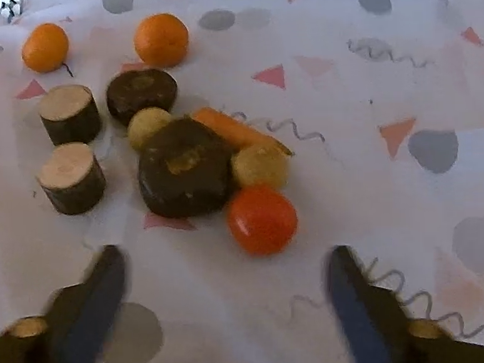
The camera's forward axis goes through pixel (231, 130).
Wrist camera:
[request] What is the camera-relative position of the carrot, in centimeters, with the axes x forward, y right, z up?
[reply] (20.2, 0.9, 0.6)
